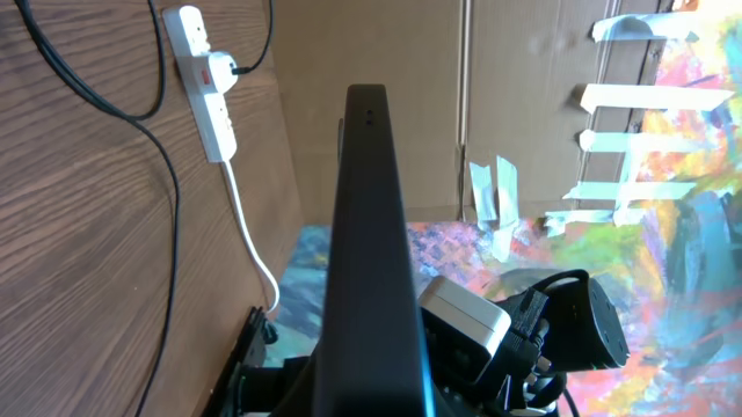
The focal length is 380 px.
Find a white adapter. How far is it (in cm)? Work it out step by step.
Position in the image: (204, 65)
Edge pixels: (186, 88), (232, 73)
Size in the image = √((232 − 186)² + (88 − 73)²) = 48 px
Physical size ≈ 6.4 cm
Depth = focal length × physical size / size in the image = 380 × 6.4 / 48 = 50.7 cm
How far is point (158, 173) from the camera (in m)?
0.441
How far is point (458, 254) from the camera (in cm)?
110.7
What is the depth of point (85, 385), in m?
0.329
